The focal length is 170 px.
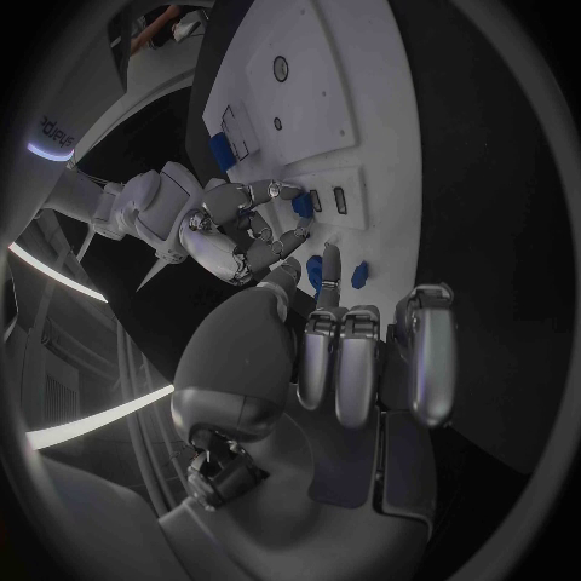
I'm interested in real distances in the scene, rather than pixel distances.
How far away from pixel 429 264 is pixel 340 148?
11.4 centimetres

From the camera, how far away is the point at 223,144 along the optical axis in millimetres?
235

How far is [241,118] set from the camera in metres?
0.169

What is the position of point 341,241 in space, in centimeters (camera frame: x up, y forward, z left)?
(4.9, 19.2, -6.0)

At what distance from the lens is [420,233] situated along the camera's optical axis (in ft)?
0.364

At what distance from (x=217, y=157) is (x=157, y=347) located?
1.461 m

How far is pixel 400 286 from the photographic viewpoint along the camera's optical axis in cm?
15.5

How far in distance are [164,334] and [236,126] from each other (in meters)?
1.462

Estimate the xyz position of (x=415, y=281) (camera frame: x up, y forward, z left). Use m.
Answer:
(0.008, 0.138, -0.125)

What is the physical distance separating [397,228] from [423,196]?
33 mm

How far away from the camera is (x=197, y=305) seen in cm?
118.0

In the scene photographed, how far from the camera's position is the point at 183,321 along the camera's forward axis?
116.1 cm

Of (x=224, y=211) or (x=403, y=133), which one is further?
(x=224, y=211)

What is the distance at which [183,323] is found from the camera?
1160 mm

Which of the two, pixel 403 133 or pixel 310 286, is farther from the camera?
pixel 310 286

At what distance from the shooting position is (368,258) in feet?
0.565

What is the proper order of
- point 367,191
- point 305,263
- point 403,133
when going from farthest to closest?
point 305,263, point 367,191, point 403,133

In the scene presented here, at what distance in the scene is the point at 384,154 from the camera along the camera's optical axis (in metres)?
0.097

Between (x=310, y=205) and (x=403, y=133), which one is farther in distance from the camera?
(x=310, y=205)

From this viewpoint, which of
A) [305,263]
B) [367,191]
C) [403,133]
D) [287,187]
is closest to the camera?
[403,133]

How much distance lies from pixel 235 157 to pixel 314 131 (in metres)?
0.209

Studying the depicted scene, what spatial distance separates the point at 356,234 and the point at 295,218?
0.105m

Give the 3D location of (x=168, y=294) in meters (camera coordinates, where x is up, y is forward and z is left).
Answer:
(-0.023, 1.114, 1.019)
